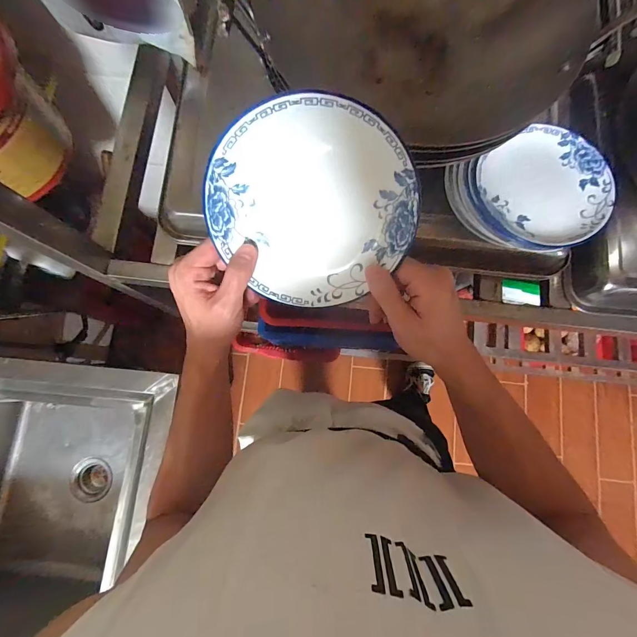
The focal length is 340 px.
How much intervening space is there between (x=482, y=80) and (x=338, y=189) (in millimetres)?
267

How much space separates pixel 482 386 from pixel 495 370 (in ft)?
3.98

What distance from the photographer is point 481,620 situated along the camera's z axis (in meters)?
0.18

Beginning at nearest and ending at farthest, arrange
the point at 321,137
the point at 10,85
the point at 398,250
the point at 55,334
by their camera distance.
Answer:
the point at 321,137 < the point at 398,250 < the point at 10,85 < the point at 55,334

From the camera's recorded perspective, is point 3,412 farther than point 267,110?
Yes

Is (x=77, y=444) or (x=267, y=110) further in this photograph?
(x=77, y=444)

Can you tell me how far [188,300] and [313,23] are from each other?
37.3 cm

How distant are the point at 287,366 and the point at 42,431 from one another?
0.77m

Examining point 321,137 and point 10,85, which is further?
point 10,85

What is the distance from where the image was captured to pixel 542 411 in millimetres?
1393

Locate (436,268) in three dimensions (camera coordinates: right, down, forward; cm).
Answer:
(10.2, -4.3, 29.4)

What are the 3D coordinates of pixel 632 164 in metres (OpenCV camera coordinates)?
(0.432, -0.212, 0.470)

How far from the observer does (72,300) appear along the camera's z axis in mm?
1083

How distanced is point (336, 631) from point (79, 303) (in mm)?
1248

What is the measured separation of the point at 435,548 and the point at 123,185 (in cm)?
58.4

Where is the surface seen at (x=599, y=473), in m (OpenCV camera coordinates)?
(1.113, 0.613, 1.351)

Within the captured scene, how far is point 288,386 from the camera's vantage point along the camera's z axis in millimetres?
1374

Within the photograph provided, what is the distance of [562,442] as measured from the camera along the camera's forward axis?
1380mm

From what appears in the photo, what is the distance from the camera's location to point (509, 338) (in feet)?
3.01

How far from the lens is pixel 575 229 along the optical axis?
1.276ft

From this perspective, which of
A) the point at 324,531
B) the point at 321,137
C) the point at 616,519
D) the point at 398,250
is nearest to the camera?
the point at 324,531

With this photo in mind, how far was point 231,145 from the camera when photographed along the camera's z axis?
0.792 feet

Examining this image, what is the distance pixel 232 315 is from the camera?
291 millimetres
